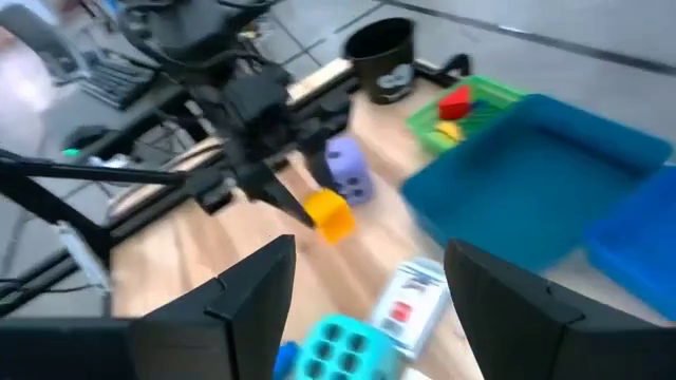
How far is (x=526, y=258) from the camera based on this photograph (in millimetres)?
408

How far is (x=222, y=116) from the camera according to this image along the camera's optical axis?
33.3 centimetres

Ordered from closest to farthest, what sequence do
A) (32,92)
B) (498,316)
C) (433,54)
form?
1. (498,316)
2. (433,54)
3. (32,92)

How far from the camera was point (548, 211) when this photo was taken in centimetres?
43.6

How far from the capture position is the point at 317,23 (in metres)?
3.347

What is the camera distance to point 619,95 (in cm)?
164.4

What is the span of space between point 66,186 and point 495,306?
3.258 m

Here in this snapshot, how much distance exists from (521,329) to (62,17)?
4.213 m

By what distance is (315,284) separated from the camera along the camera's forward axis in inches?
18.92

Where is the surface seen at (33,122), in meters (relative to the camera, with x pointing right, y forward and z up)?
(-2.660, 2.968, 0.599)

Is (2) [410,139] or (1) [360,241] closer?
(1) [360,241]

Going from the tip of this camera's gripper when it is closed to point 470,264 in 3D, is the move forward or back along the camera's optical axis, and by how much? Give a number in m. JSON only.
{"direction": "back", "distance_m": 0.021}

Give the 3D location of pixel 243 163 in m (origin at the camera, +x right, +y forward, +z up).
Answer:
(-0.088, 0.319, 0.027)

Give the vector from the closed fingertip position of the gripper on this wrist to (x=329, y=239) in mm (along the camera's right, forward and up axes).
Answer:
(-19, 202, -25)

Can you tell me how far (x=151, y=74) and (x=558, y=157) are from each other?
3.447ft

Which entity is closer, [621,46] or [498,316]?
[498,316]

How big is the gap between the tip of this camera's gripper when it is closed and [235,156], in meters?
0.249

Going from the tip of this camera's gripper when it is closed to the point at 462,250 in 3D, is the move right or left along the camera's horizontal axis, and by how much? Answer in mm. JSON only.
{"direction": "right", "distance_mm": 23}

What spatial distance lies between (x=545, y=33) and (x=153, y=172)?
2.451 meters

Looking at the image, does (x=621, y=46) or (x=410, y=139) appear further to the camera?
(x=621, y=46)

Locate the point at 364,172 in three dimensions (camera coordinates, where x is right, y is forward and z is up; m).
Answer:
(0.040, 0.515, 0.028)

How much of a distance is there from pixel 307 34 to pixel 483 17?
1.555m

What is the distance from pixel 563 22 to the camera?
2.161 meters

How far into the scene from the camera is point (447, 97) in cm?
56.2

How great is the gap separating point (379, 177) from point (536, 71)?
1871 mm

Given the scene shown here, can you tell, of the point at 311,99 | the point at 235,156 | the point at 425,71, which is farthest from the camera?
the point at 311,99

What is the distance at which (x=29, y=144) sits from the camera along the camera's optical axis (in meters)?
2.757
